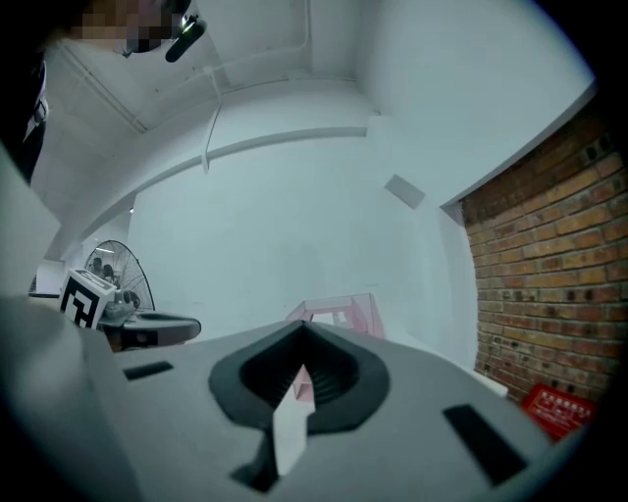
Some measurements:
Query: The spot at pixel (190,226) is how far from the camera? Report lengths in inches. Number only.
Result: 32
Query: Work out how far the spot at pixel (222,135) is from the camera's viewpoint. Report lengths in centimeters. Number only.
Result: 85
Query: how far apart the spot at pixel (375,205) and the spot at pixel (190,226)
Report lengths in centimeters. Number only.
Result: 116
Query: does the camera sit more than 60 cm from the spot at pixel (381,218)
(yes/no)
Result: yes
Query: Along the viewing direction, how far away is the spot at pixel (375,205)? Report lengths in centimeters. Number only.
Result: 78
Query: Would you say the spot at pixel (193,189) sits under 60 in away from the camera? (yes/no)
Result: yes
